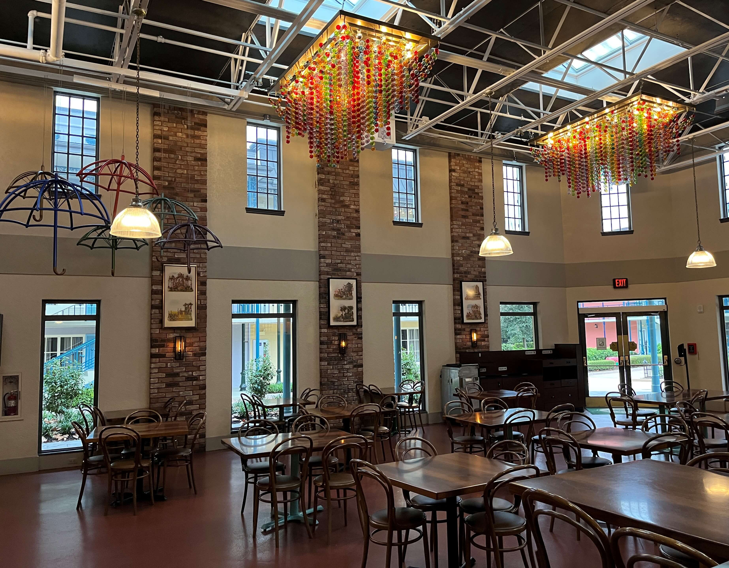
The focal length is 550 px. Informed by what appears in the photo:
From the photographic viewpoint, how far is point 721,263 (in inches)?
465

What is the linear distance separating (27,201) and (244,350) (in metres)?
4.05

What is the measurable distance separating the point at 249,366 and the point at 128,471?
12.7 feet

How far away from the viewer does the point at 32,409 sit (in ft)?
26.0

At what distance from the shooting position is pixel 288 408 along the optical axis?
1023 cm

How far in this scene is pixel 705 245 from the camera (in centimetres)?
1209

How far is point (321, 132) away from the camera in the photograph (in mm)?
6055

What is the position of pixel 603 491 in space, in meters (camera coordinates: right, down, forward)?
(1.40, 1.21, 3.22)

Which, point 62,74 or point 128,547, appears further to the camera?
point 62,74

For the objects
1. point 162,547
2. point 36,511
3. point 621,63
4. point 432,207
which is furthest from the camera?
point 432,207

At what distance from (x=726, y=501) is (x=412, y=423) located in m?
7.75

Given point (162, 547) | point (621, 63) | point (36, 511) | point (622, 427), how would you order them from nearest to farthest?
point (162, 547) < point (36, 511) < point (622, 427) < point (621, 63)

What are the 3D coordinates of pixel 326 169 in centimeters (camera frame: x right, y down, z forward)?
(-72, -216, 1042)

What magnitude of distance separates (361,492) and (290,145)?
24.8 feet

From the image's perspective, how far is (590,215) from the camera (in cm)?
1312

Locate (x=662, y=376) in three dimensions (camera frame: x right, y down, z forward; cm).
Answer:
(681, 211, 1258)

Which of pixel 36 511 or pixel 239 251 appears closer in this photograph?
pixel 36 511

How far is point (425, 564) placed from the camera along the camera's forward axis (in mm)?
4320

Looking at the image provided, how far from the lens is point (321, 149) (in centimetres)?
629

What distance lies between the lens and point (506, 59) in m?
8.72

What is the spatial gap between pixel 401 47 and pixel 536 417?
4517 millimetres

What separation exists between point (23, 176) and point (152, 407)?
12.5 feet

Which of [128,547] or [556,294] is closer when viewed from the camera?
[128,547]
